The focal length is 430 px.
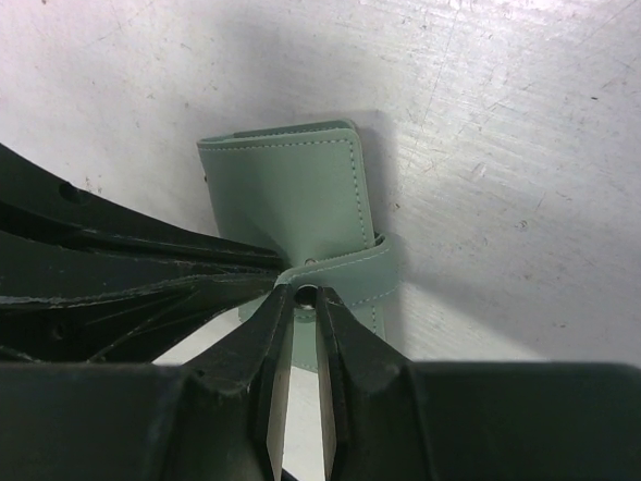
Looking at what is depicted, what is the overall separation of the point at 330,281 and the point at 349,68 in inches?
2.90

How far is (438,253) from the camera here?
154 millimetres

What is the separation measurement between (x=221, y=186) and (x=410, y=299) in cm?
8.9

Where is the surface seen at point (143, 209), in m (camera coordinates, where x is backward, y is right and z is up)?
(-0.240, -0.100, 0.018)

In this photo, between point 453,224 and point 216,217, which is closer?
point 453,224

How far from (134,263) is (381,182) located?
0.289 ft

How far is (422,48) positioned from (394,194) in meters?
0.048

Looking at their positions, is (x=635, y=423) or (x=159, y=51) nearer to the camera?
(x=635, y=423)

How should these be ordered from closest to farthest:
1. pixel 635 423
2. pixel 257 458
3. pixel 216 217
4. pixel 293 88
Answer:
pixel 635 423 → pixel 257 458 → pixel 293 88 → pixel 216 217

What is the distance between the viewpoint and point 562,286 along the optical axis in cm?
13.5

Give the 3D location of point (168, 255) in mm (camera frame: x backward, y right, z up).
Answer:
(-145, -52, -5)

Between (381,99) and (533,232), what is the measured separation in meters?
0.065

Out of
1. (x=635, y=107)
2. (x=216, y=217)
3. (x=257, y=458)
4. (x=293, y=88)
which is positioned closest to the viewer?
(x=257, y=458)

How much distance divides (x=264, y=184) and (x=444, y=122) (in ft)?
0.225

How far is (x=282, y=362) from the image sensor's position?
10.7cm

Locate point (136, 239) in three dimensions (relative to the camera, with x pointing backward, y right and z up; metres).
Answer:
(-0.137, -0.059, 0.000)

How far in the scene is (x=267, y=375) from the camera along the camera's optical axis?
76 millimetres

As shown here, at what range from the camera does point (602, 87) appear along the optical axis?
11.2cm

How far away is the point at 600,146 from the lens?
0.117 metres

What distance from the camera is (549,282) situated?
0.450 feet

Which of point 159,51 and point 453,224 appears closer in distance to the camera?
point 453,224

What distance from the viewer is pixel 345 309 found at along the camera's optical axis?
0.387 ft

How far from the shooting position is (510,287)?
14.5 cm
